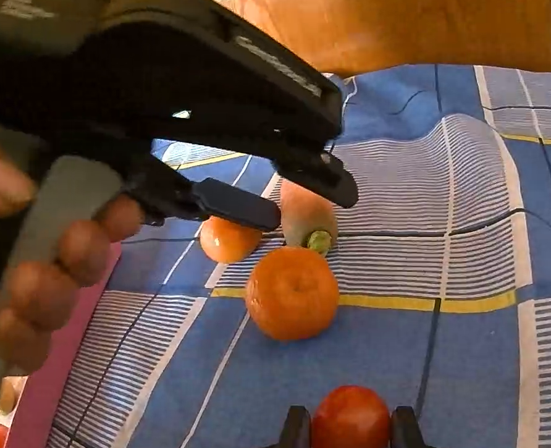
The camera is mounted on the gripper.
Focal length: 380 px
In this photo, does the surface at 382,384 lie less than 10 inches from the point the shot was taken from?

Yes

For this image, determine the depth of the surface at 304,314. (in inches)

5.9 inches

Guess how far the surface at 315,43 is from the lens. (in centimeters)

40.8 centimeters

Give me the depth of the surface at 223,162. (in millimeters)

350 millimeters

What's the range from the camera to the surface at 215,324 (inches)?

7.6 inches

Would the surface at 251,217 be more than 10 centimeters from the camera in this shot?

Yes

